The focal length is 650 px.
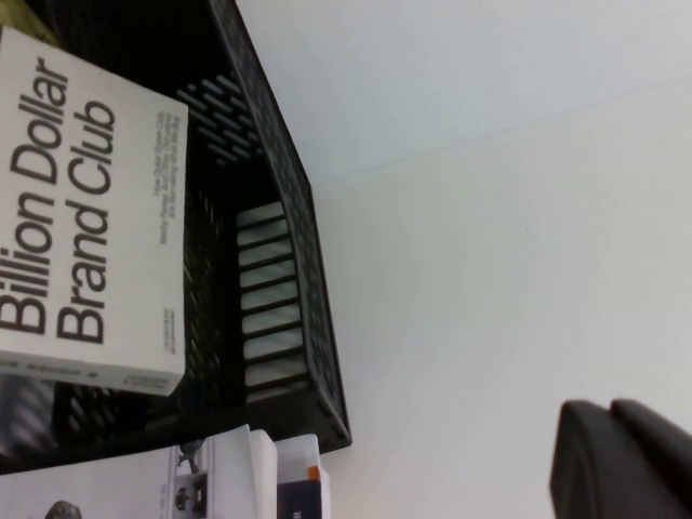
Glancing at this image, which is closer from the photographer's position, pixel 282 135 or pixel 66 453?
pixel 66 453

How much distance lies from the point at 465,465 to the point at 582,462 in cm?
34.3

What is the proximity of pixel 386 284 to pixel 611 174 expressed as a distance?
0.201 meters

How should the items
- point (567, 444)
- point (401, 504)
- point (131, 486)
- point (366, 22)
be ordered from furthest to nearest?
point (366, 22), point (401, 504), point (131, 486), point (567, 444)

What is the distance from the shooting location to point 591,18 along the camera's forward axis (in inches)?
20.01

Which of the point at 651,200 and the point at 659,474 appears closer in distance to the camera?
the point at 659,474

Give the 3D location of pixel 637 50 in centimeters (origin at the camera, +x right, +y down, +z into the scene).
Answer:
(23.8, -18.2, 53.7)

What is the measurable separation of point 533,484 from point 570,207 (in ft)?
0.735

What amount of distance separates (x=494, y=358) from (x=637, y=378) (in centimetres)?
9.1

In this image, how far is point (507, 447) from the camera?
16.75 inches

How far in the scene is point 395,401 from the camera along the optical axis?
1.519 feet

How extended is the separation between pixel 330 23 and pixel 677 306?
31.6 centimetres

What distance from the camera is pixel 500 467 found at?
1.376 ft

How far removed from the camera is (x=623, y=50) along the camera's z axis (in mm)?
536

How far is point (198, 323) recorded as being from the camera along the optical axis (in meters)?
0.482

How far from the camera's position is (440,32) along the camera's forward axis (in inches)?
19.68

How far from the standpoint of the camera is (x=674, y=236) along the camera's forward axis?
19.07 inches

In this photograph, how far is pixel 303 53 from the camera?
498mm

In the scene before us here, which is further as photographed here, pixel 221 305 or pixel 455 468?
pixel 221 305

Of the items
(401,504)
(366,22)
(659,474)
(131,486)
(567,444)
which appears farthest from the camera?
(366,22)

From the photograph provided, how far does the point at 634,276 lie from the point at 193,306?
0.320 metres

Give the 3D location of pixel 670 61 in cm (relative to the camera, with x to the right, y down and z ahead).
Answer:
(27.2, -17.7, 55.0)

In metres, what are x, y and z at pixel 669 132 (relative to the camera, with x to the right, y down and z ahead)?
(0.265, -0.116, 0.539)
